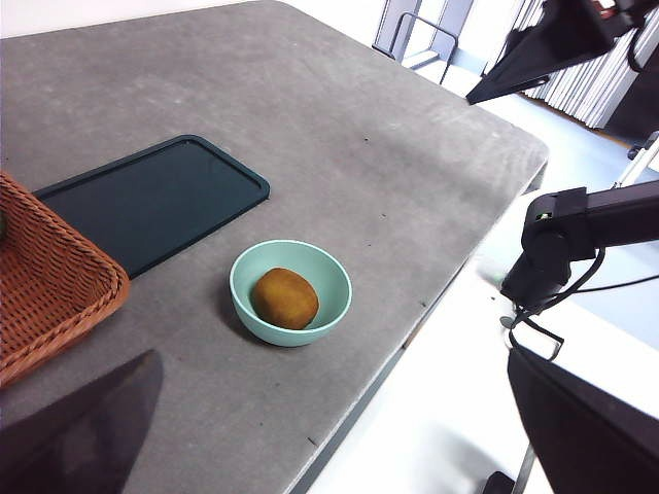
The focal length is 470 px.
Of the plate at (155, 201) and the bench at (340, 122), the shallower in depth is the plate.
The camera depth at pixel (381, 170) is 75.0 centimetres.
The direct distance between pixel (381, 170) and pixel (441, 360) works out to 35.0 centimetres.
The distance of pixel (406, 351) from the plate at (155, 201) is about 34.5 centimetres.
In this image, the depth of pixel (44, 378) is roughly 38.8 centimetres.
